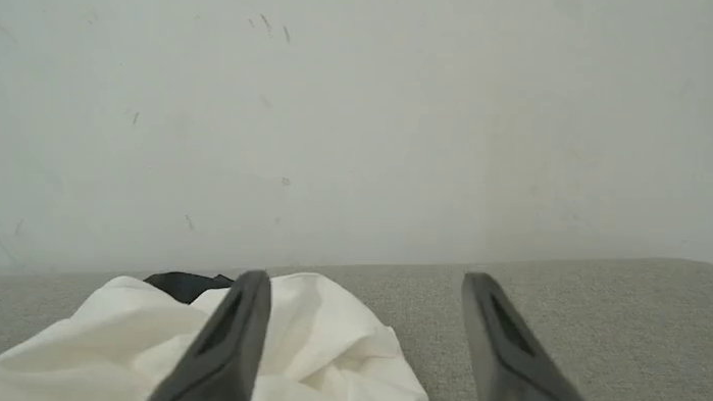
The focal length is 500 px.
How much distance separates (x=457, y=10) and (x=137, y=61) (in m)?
0.324

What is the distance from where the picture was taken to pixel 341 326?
0.260 metres

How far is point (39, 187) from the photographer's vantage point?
0.604 meters

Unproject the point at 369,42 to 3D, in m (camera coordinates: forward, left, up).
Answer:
(0.490, -0.012, 0.152)

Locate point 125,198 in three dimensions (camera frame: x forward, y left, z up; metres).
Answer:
(0.597, 0.271, 0.002)

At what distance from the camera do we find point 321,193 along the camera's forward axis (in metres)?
0.565

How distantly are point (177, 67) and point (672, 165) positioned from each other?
1.694 ft

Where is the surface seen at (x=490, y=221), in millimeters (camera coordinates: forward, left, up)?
(558, -148, -24)

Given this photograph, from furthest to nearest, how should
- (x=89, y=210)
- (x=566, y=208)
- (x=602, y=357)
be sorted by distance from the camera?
(x=89, y=210)
(x=566, y=208)
(x=602, y=357)

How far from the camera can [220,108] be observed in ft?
1.759

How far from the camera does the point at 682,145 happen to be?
1.633 feet

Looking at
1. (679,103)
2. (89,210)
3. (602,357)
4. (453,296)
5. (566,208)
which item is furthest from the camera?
(89,210)

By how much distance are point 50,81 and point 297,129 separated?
0.270m

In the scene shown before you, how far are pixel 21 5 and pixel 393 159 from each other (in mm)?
407

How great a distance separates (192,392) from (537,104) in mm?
483

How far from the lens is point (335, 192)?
56.3 centimetres

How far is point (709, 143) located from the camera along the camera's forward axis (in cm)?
49.4

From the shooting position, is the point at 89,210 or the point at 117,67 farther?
the point at 89,210

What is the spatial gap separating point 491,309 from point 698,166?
1.730 ft

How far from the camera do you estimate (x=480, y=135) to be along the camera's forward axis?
51.6 cm

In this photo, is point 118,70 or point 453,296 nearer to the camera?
point 453,296

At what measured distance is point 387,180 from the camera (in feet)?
1.802
